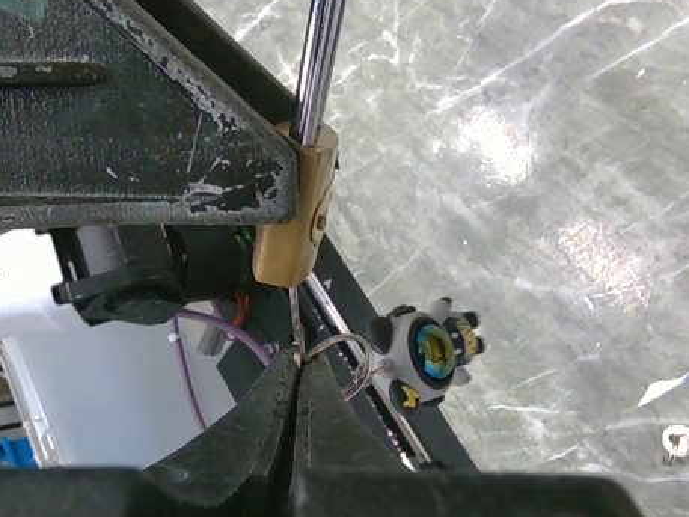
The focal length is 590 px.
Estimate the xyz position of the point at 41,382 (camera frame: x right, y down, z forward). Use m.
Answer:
(-0.407, 0.166, 0.771)

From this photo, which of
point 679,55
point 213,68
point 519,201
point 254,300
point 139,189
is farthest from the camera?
point 254,300

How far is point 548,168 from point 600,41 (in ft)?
0.21

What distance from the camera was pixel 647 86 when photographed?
0.29 metres

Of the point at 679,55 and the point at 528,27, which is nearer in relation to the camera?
the point at 679,55

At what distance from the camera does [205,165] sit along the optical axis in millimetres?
98

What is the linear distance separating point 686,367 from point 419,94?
0.690 ft

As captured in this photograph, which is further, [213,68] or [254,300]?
[254,300]

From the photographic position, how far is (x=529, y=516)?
0.03m

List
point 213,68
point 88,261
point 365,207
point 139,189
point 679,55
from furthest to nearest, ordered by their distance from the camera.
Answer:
point 365,207 → point 88,261 → point 679,55 → point 213,68 → point 139,189

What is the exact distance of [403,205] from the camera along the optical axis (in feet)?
1.25

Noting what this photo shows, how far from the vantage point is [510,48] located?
331 mm

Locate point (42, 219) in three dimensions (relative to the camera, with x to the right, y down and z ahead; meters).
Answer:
(-0.050, -0.007, 0.097)

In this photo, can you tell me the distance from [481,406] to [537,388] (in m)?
0.04

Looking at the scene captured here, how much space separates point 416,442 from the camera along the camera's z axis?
1.277 ft

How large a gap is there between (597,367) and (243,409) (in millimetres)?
256

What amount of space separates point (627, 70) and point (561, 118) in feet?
0.12

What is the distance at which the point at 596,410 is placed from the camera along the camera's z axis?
0.31 meters

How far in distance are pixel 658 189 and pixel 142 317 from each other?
315mm

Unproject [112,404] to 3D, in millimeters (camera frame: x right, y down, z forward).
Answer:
(-259, 163, 642)

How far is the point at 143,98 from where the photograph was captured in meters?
0.10

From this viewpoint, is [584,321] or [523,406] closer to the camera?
[584,321]

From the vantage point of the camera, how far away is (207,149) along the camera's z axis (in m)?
0.10
